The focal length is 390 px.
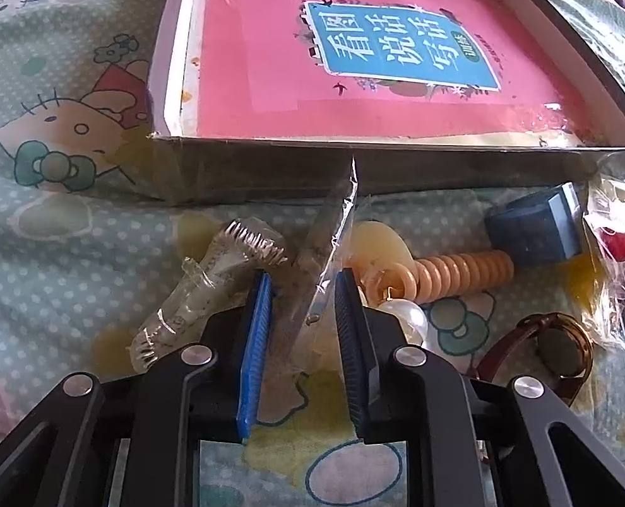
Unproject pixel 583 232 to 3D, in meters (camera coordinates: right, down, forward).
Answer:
(0.119, -0.004, 0.141)

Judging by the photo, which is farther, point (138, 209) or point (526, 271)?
point (526, 271)

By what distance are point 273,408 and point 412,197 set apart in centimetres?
10.4

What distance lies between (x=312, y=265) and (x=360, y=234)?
35mm

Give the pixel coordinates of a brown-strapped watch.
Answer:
[555,349]

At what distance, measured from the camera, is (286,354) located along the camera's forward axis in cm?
11.8

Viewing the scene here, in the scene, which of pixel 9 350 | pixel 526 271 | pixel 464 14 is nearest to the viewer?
pixel 9 350

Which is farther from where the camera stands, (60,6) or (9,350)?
(60,6)

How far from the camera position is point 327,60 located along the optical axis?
19.3 centimetres

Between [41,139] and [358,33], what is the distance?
0.19 meters

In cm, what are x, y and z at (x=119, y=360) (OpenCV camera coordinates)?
(-6.7, 4.0, 12.3)

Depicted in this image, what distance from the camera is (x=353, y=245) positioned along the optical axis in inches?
5.79

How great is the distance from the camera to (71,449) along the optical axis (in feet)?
0.17

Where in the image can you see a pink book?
[365, 65]

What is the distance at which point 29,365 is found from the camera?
0.11m

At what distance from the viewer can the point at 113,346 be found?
0.406 feet

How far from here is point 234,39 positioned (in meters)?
0.19

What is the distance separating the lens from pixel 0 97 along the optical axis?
0.15 metres

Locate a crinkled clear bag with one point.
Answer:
(208, 292)

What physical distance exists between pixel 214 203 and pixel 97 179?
0.05m
